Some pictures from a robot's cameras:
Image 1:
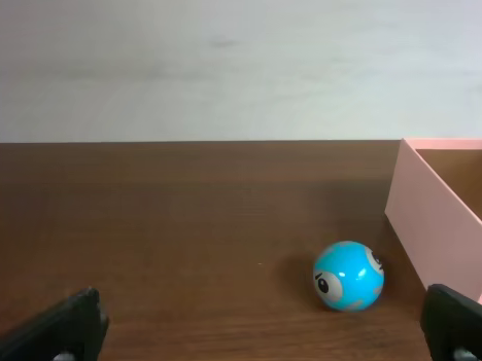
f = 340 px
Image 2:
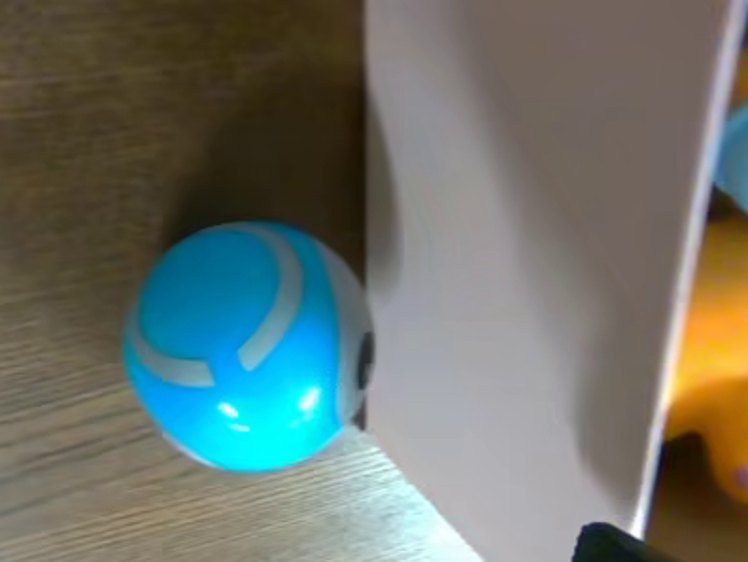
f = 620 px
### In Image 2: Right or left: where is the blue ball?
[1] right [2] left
2

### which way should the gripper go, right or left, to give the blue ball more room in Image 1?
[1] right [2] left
2

